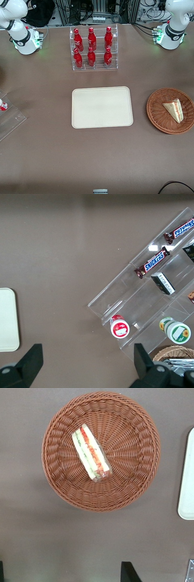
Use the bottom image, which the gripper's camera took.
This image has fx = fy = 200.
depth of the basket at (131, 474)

54.5 cm

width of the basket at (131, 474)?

28.8 cm

